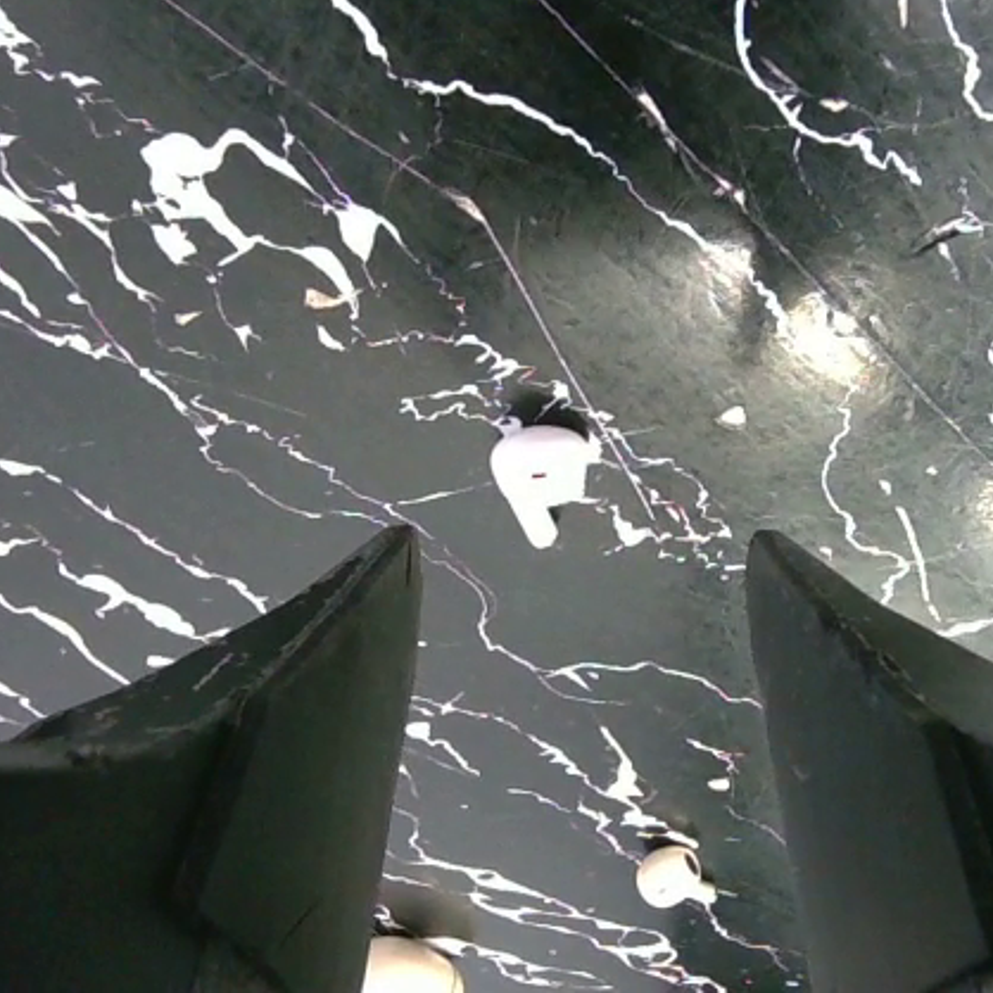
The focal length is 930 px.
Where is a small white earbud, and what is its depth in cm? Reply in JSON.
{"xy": [671, 880], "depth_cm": 27.2}
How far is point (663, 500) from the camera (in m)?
0.187
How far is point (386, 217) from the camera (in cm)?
15.4
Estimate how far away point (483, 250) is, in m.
0.156
